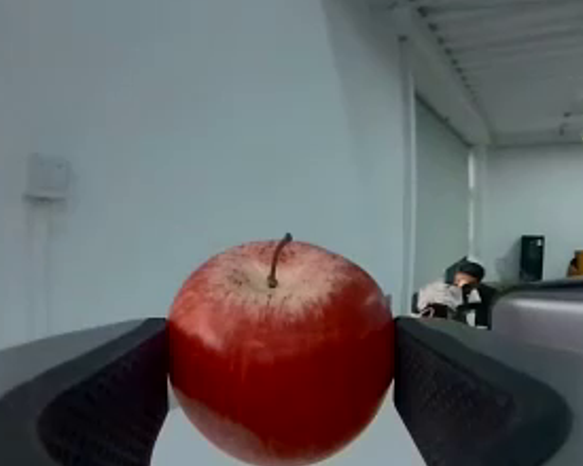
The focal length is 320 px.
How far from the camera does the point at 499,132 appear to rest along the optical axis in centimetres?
496.2

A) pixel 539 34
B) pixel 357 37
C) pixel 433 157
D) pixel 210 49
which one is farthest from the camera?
pixel 433 157

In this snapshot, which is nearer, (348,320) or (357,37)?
(348,320)

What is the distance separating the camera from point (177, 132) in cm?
75.1

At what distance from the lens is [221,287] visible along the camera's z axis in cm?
8.8

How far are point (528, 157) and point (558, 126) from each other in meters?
0.809

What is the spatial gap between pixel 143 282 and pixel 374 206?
4.088 feet

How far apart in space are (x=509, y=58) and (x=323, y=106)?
8.163 ft

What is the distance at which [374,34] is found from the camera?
1.553 metres

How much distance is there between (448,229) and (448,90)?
1.737 m

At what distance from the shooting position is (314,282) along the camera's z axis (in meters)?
0.089

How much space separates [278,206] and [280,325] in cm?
101.0

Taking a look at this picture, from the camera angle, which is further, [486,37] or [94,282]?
[486,37]

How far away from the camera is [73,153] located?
0.568 m

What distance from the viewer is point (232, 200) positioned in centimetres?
92.2

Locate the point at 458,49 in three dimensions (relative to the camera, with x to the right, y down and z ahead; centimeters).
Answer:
(151.7, -156.2, 235.1)

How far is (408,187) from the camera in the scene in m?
2.020

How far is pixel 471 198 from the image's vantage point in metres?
4.985

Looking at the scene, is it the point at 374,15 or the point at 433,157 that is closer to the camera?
the point at 374,15

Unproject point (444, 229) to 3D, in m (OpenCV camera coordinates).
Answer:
(1.778, 0.004, 3.590)

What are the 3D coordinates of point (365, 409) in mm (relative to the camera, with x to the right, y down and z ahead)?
(20, 49, 85)

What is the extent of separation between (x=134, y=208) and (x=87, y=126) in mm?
215

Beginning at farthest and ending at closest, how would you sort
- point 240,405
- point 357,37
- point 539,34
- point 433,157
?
point 433,157 > point 539,34 > point 357,37 > point 240,405
